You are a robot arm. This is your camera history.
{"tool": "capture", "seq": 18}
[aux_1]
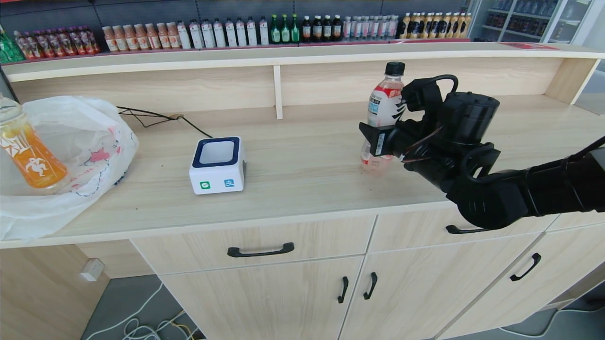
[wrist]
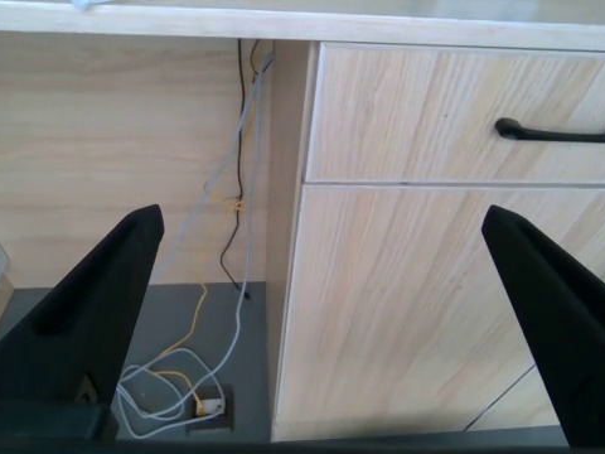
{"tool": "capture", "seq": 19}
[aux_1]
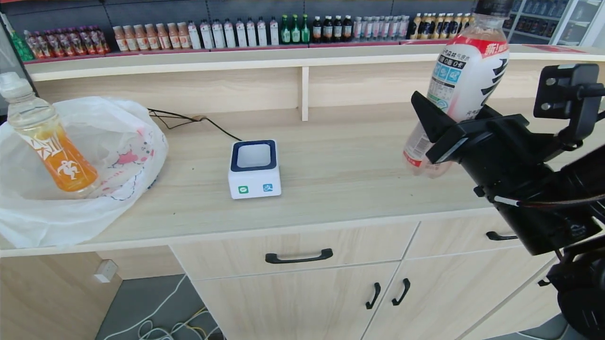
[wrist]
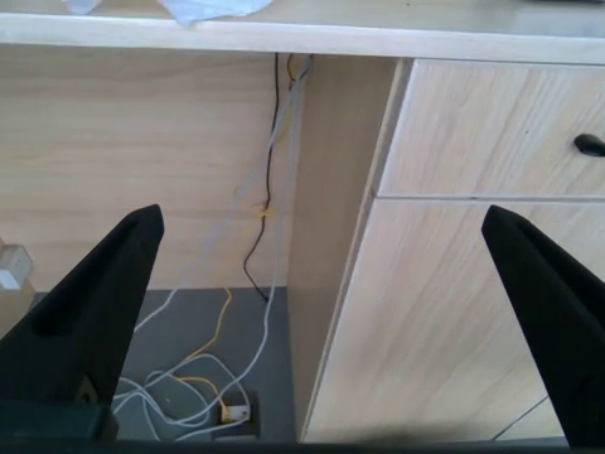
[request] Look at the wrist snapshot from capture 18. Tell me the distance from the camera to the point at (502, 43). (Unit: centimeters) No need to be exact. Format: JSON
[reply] {"result_cm": 29}
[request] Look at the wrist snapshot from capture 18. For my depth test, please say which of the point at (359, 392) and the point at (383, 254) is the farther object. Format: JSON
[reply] {"result": "point at (359, 392)"}
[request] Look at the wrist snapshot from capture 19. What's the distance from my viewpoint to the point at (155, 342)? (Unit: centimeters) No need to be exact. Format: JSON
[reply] {"result_cm": 106}
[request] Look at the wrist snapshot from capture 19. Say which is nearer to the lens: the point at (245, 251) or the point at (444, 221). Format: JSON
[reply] {"result": "point at (444, 221)"}
